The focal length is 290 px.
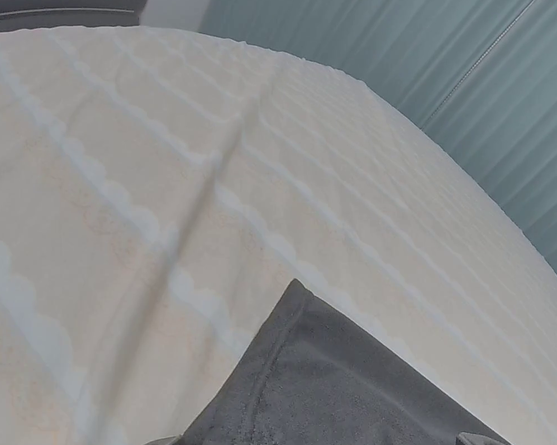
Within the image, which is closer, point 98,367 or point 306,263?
point 98,367

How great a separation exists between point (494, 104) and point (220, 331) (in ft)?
5.393

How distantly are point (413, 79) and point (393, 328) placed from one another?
156.4 cm

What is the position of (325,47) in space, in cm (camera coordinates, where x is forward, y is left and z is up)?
(157.8, -23.4, 100.6)

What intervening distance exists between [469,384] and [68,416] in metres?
0.276

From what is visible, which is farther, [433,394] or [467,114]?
[467,114]

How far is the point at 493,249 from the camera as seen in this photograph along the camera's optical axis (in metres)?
0.492

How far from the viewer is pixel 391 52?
1.398m

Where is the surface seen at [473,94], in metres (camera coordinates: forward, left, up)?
(1.241, -0.921, 0.693)

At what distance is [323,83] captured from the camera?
72.6 centimetres

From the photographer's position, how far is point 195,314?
0.463 ft

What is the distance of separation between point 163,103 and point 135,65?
0.311ft

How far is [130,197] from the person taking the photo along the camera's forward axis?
7.02 inches

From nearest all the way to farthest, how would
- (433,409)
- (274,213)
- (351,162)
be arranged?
1. (433,409)
2. (274,213)
3. (351,162)

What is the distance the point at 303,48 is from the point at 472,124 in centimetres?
102.0

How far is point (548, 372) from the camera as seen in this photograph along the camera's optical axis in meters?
0.279

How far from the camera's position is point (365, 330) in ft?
0.575

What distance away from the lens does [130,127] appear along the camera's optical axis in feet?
0.773

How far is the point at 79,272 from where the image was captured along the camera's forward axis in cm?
12.8

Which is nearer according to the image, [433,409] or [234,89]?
[433,409]

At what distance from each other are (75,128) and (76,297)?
0.151 m

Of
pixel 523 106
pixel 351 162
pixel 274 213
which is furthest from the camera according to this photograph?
pixel 523 106

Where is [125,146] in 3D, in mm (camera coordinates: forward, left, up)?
(215, 115, 62)
